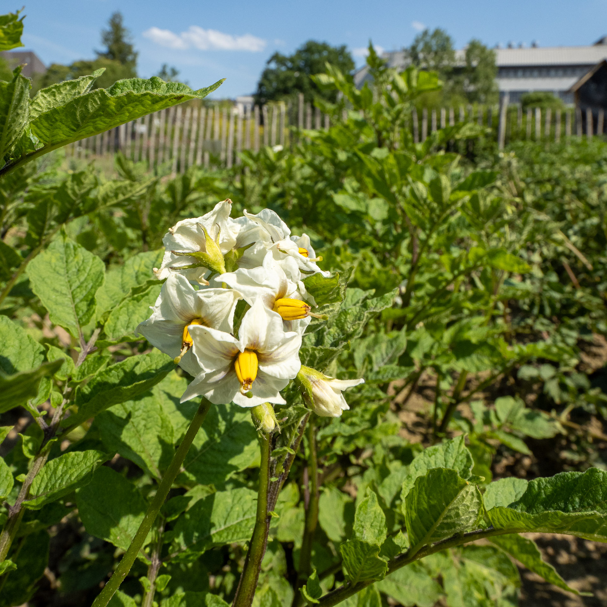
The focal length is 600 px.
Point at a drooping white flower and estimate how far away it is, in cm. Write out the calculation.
Location: (246, 360)
Opposite edges: (181, 397), (300, 337)
Apparent size = sqrt((300 - 181)^2 + (397 - 337)^2) = 133 px
Physical size: about 3.3 cm
Depth = focal length * physical size / apparent size = 600 * 3.3 / 133 = 14.9 cm
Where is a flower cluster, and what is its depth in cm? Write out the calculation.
Location: (214, 298)
Opposite edges: (216, 205), (256, 405)
Apparent size = sqrt((256 - 216)^2 + (405 - 205)^2) = 204 px
Physical size: about 5.3 cm
Depth = focal length * physical size / apparent size = 600 * 5.3 / 204 = 15.6 cm
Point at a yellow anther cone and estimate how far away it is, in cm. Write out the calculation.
Location: (246, 369)
Opposite edges: (243, 393), (248, 349)
Apparent size = sqrt((248 - 243)^2 + (393 - 349)^2) = 44 px
Physical size: about 1.1 cm
Depth = focal length * physical size / apparent size = 600 * 1.1 / 44 = 15.0 cm
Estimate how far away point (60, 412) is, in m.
0.194
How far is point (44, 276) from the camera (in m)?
0.222
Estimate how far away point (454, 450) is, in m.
0.201
